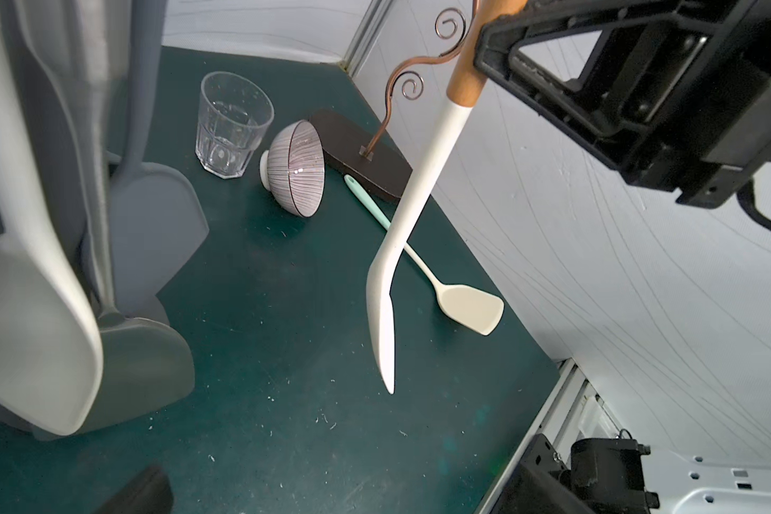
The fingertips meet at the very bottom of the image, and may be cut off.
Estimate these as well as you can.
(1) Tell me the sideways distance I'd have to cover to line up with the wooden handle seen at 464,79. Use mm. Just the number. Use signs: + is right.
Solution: 51
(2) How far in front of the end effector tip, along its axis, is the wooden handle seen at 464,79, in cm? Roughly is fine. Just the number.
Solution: 10
